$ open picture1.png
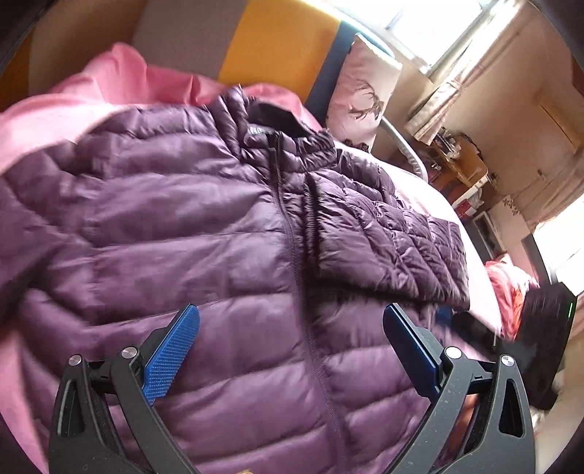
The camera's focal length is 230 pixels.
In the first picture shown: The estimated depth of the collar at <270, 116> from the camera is 0.283 metres.
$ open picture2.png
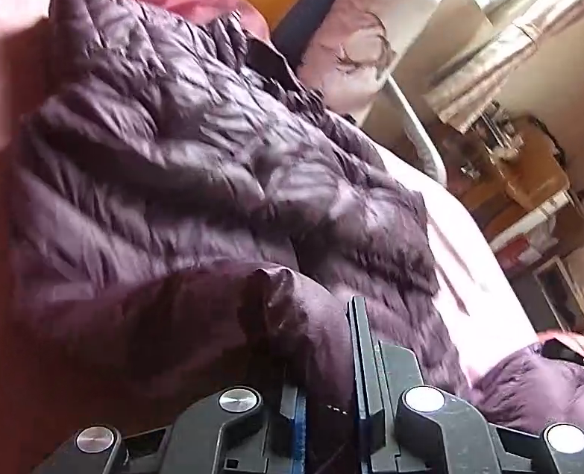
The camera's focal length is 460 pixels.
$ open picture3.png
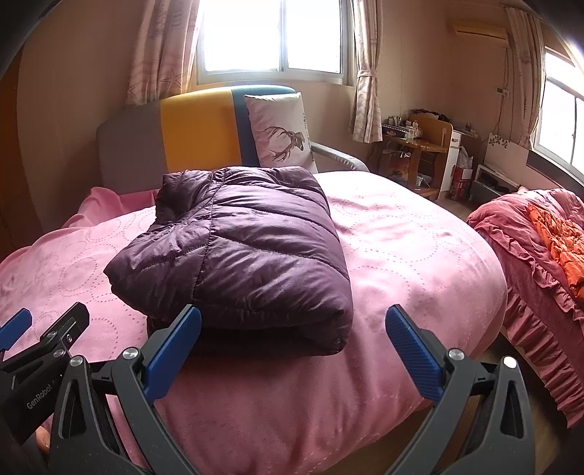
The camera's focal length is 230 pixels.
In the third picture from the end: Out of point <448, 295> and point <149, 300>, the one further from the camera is point <448, 295>.
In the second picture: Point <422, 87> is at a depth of 1.918 metres.
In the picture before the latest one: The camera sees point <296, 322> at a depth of 0.096 metres.
